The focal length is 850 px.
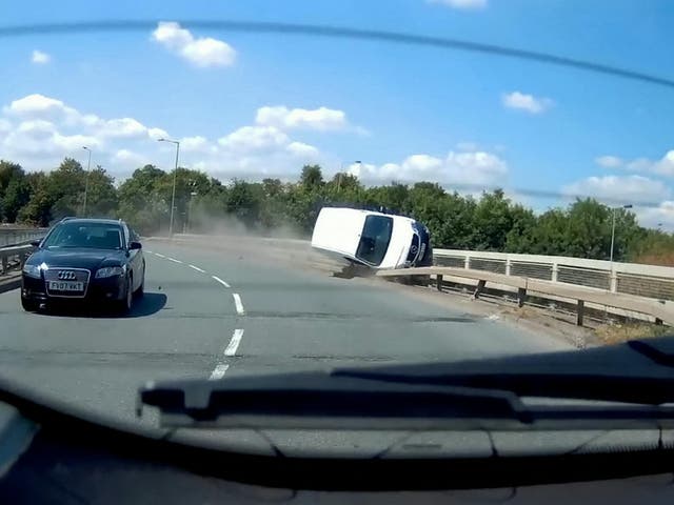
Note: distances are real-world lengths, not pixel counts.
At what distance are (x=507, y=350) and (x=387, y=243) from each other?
19713 mm

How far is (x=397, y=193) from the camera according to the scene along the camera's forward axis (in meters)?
38.6

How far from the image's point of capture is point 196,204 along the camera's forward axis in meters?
32.2

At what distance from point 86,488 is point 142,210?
28352 millimetres

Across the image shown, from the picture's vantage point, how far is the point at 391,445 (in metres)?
2.71

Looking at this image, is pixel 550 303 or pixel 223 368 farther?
pixel 550 303

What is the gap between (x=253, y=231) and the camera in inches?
1535

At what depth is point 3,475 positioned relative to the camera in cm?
229

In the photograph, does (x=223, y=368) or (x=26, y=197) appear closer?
(x=223, y=368)

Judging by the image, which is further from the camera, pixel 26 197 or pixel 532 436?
pixel 26 197

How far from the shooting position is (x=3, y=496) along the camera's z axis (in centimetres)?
221

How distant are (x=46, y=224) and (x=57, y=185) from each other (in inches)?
234

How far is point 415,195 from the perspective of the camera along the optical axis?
124 ft

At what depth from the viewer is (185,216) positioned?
3525 centimetres

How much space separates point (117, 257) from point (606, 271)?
30.5ft

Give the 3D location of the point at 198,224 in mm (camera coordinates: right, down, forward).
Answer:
(-6024, -1214, 36844)

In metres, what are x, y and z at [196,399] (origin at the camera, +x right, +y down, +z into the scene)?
(-0.44, 0.46, 2.66)

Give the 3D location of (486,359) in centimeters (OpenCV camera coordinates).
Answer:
(59, 42, 335)

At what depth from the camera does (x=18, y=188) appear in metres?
17.5

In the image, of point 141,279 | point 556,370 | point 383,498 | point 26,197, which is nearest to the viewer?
point 383,498

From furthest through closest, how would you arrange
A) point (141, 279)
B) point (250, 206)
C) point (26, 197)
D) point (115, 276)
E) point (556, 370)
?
point (250, 206), point (26, 197), point (141, 279), point (115, 276), point (556, 370)

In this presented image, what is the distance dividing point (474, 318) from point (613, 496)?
39.6ft

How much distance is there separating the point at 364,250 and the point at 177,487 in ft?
88.3
